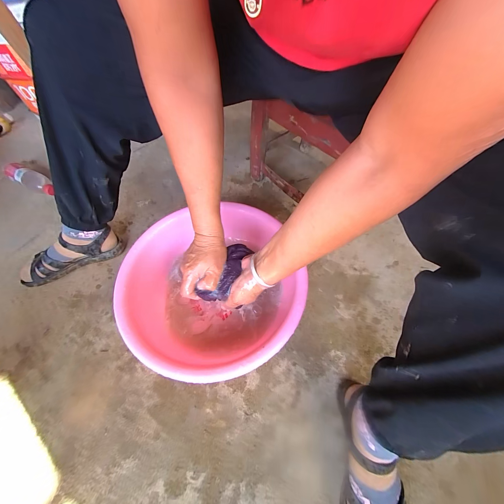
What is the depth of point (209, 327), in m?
0.42
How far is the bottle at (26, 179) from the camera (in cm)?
71.7
